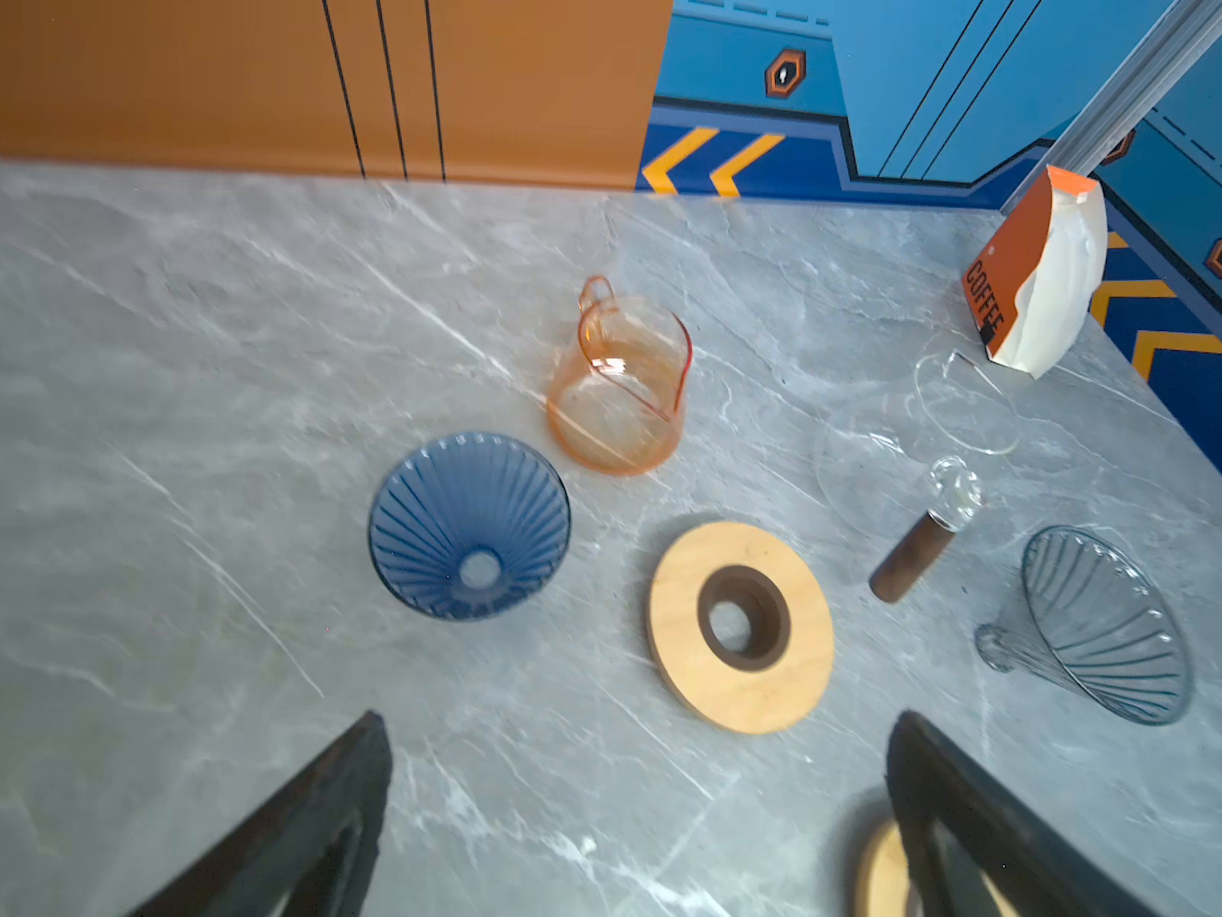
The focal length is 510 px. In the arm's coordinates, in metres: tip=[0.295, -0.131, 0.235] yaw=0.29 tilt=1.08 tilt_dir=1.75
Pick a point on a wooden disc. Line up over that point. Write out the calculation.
Wooden disc: at (754, 689)
Going straight down, the gripper lands at: (550, 798)
Offset right in the picture ≈ 0.112 m
Offset up in the picture ≈ 0.049 m
Picture right, in the arm's axes = (cos(yaw), sin(yaw)) = (cos(0.29), sin(0.29)) = (0.958, 0.286)
Picture up, in the arm's axes = (-sin(yaw), cos(yaw)) = (-0.286, 0.958)
Move = offset right × picture right + offset up × picture up = 0.112 × (0.958, 0.286) + 0.049 × (-0.286, 0.958) = (0.093, 0.079) m
Goal = tip + move = (0.295, -0.131) + (0.093, 0.079) = (0.388, -0.052) m
Length of the move = √(0.093² + 0.079²) = 0.122 m
Lined up to begin with (within 0.02 m)? 0.122 ≥ 0.02, so no
